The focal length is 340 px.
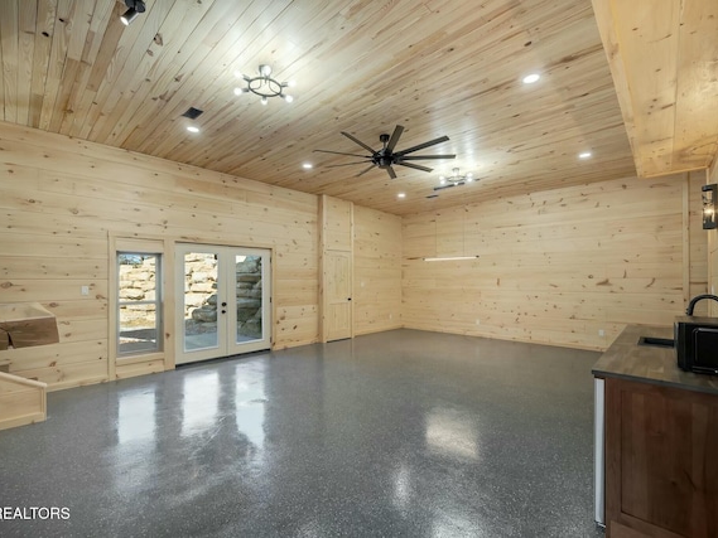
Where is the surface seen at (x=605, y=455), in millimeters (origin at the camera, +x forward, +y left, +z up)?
(1693, -1212, -920)

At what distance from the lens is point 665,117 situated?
2.72 meters

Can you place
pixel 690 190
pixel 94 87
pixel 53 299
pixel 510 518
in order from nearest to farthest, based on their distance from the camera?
pixel 510 518 < pixel 94 87 < pixel 53 299 < pixel 690 190

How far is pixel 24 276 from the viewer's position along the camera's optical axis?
4097mm

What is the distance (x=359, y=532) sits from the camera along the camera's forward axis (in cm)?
187

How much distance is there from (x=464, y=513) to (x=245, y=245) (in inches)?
207

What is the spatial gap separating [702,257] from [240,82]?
23.3 ft

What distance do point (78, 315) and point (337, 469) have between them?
4.09 metres

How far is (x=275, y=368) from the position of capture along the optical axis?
17.2 feet

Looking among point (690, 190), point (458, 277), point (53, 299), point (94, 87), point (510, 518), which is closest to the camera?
point (510, 518)

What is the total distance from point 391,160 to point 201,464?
354 centimetres

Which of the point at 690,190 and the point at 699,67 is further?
the point at 690,190

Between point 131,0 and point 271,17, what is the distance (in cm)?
83

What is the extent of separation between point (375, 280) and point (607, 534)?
728 centimetres

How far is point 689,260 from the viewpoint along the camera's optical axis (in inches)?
219

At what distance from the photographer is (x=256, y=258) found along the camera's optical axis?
6.40 metres

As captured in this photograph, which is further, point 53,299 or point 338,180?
point 338,180

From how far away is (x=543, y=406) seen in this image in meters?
3.62

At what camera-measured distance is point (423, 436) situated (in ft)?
9.77

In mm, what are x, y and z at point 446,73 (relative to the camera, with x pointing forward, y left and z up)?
(3040, -769, 1727)

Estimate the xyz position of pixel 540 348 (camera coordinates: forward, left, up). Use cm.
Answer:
(660, -348, -153)

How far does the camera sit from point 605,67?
2.92 meters
